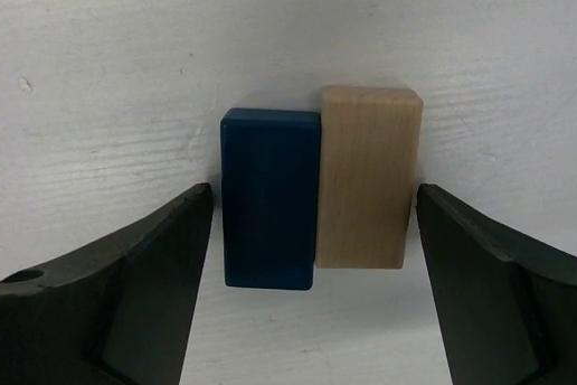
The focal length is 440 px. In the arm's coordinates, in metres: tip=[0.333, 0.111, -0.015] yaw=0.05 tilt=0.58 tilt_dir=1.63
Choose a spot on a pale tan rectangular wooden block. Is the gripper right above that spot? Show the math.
Pale tan rectangular wooden block: at (371, 124)
Spot straight below the gripper: (317, 185)
Error right in the picture ~ 0.016 m
Error up in the picture ~ 0.025 m
Picture right, in the arm's axes = (cos(yaw), sin(yaw)) = (cos(0.05), sin(0.05)) = (0.999, 0.050)
Picture up, in the arm's axes = (-sin(yaw), cos(yaw)) = (-0.050, 0.999)
Move = error right * picture right + error up * picture up = 0.016 * (0.999, 0.050) + 0.025 * (-0.050, 0.999) = (0.015, 0.026) m
Target = tip + move = (0.333, 0.111) + (0.015, 0.026) = (0.348, 0.137) m
Length of the move = sqrt(0.015**2 + 0.026**2) = 0.030 m
Lined up (within 0.02 m)? 0.030 >= 0.02, so no
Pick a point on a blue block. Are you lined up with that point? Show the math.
Blue block: at (270, 147)
Spot straight below the gripper: (317, 185)
Error right in the picture ~ -0.014 m
Error up in the picture ~ 0.018 m
Picture right, in the arm's axes = (cos(yaw), sin(yaw)) = (cos(0.05), sin(0.05)) = (0.999, 0.050)
Picture up, in the arm's axes = (-sin(yaw), cos(yaw)) = (-0.050, 0.999)
Move = error right * picture right + error up * picture up = -0.014 * (0.999, 0.050) + 0.018 * (-0.050, 0.999) = (-0.015, 0.017) m
Target = tip + move = (0.333, 0.111) + (-0.015, 0.017) = (0.318, 0.128) m
Length of the move = sqrt((-0.015)**2 + 0.017**2) = 0.023 m
Lined up (within 0.02 m)? 0.023 >= 0.02, so no
